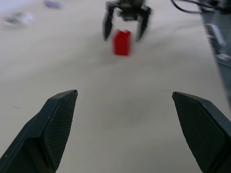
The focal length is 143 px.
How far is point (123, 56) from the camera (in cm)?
28.9
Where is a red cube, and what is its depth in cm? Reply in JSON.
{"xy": [122, 42], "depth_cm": 27.4}
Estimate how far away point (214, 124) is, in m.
0.062
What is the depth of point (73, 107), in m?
0.093
